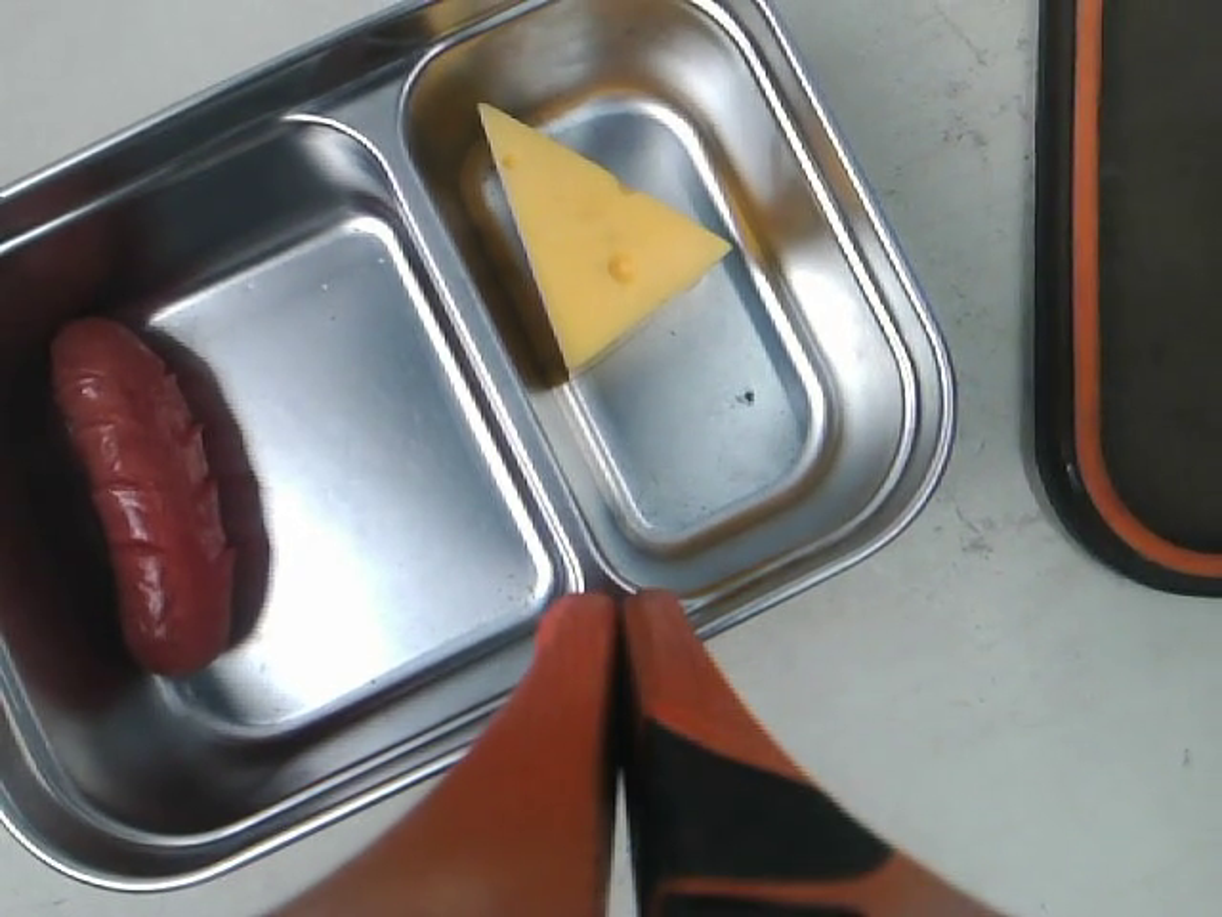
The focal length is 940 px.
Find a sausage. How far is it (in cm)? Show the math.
Pixel: (134, 430)
Edges: (100, 319), (201, 668)
Apparent size = sqrt((201 - 100)^2 + (668 - 319)^2) = 363 px
Real size ≈ 9.4 cm
Depth = focal length * real size / apparent size = 940 * 9.4 / 363 = 24.3 cm
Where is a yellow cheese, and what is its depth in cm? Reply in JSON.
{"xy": [613, 253], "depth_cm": 22.9}
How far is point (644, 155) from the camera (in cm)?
26.3
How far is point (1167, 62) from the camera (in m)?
0.261
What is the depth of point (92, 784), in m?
0.208
